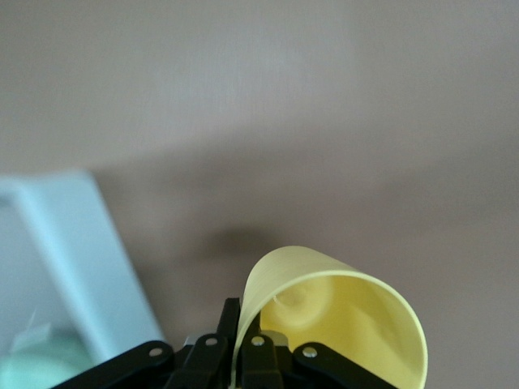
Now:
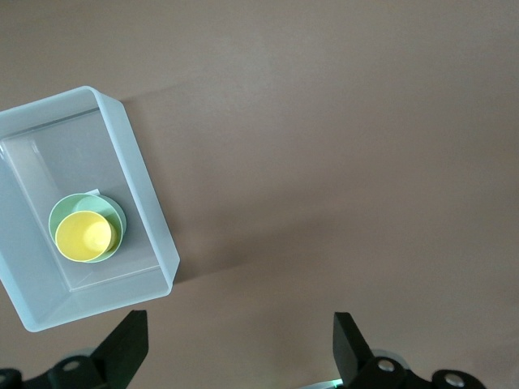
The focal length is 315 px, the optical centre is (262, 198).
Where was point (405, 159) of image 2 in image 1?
out of view
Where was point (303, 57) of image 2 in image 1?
[426, 93]
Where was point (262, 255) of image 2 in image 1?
out of view
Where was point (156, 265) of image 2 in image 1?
out of view
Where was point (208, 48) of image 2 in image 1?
[258, 74]
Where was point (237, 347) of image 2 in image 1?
out of view
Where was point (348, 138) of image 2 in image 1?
[483, 224]
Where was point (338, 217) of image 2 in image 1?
[454, 342]
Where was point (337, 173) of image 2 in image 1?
[460, 279]
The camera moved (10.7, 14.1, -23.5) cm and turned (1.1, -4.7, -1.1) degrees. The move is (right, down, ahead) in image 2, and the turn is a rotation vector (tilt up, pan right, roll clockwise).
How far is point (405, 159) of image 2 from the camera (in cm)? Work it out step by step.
Same point in image 1: out of view, so can't triangulate
Depth ≈ 54.8 cm
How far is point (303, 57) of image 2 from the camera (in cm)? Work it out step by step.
Same point in image 1: (426, 93)
Lens distortion: small
With the camera's turn undone = (426, 93) rotated by (-1.1, 4.7, 1.1) degrees = (461, 98)
Shift in x = 461 - 303 = 158 px
Pixels from centre = 461 - 262 = 199 px
Depth = (focal length * move right - pixels from centre * move ahead) / shift = (315 * 10.7 - 199 * (-23.5)) / 158 = (3370.5 - (-4676.5)) / 158 = 8047 / 158 = 50.9 cm
